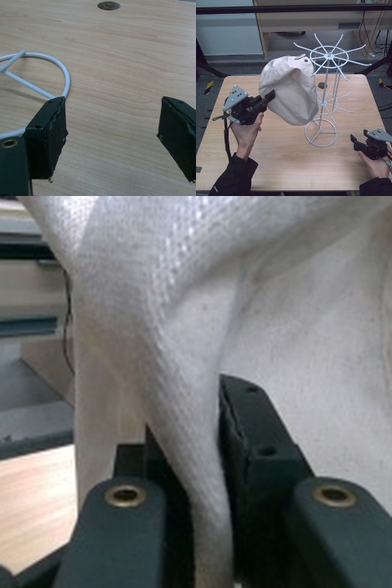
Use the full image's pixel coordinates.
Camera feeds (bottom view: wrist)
> Is the gap between the camera and the spot at pixel (158, 532) smaller than 0.03 m? Reply YES or NO.
NO.
> Based on this photo, what's the distance between the spot at pixel (16, 356) and the spot at pixel (310, 497) (meters)? Reply in plain English.
About 2.362 m apart.
> If you measured straight from the spot at pixel (263, 431) to the spot at pixel (277, 502) with a ruler, what would you get (meters)? Reply in plain English.
Roughly 0.012 m in a straight line.
> Checking: how far is the spot at pixel (263, 431) from my camera right now (meters)? Reply in plain English.
Looks like 0.085 m.
> The spot at pixel (222, 584) and the spot at pixel (158, 532): distance (meters)? Reply in plain English.
That's roughly 0.024 m.
